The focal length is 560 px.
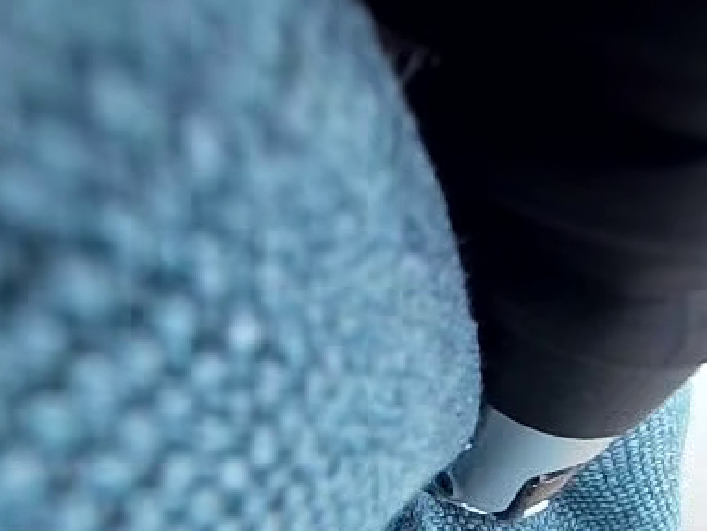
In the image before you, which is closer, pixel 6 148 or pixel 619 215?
pixel 6 148

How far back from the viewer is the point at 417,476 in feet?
0.237

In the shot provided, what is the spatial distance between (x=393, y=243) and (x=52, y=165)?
0.032 m

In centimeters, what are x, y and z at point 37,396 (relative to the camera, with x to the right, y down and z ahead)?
(-2.4, 1.0, 4.3)

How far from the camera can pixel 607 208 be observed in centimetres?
6.2

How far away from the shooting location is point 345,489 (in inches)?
2.48

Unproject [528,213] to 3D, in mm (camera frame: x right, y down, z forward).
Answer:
(21, -6, 68)

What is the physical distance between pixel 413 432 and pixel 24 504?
0.140 ft

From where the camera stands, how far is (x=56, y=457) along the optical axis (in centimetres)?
4.3

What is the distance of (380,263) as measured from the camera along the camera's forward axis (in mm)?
61

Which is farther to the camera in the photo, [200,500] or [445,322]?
[445,322]

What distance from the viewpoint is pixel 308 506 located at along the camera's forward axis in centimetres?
5.9

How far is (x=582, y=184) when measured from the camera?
6.2 cm

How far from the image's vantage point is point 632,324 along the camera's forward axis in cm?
7.2

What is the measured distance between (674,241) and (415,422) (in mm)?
37

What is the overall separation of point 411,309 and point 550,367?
0.081 ft
